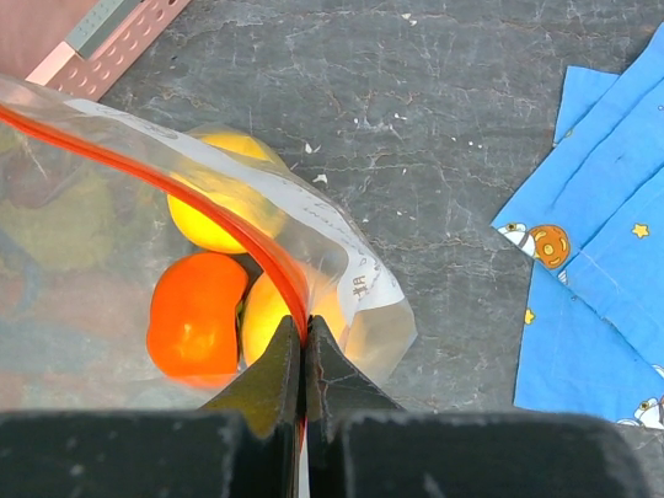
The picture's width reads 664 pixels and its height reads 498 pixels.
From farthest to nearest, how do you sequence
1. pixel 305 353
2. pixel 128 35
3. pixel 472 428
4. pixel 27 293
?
pixel 27 293
pixel 128 35
pixel 305 353
pixel 472 428

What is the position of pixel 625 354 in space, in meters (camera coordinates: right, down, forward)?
(0.223, 0.081, 0.369)

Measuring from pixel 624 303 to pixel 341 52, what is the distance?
0.944ft

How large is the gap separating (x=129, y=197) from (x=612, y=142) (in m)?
0.369

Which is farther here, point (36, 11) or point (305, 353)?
point (36, 11)

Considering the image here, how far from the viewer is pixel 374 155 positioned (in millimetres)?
371

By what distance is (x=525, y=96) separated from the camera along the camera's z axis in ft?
1.248

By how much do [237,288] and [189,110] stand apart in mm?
155

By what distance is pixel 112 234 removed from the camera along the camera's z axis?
357 millimetres

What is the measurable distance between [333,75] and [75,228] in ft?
0.753

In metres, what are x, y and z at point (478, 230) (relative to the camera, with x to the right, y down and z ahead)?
(0.112, -0.014, 0.372)

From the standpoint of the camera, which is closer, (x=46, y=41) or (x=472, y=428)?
(x=472, y=428)

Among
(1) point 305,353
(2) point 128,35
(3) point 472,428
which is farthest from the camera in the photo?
(2) point 128,35

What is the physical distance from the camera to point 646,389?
1.209ft

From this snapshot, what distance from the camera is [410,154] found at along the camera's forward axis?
14.68 inches

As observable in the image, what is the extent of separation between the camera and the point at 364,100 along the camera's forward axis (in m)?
0.374

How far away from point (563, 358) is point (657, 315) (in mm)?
77

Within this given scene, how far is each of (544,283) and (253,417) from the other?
0.344 meters

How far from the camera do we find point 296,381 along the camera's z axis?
0.303 feet

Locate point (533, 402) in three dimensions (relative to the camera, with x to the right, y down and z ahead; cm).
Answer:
(15.2, 11.7, 36.5)

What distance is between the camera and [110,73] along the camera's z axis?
0.345 metres

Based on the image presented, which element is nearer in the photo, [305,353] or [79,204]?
[305,353]

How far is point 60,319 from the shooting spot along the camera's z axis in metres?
0.351
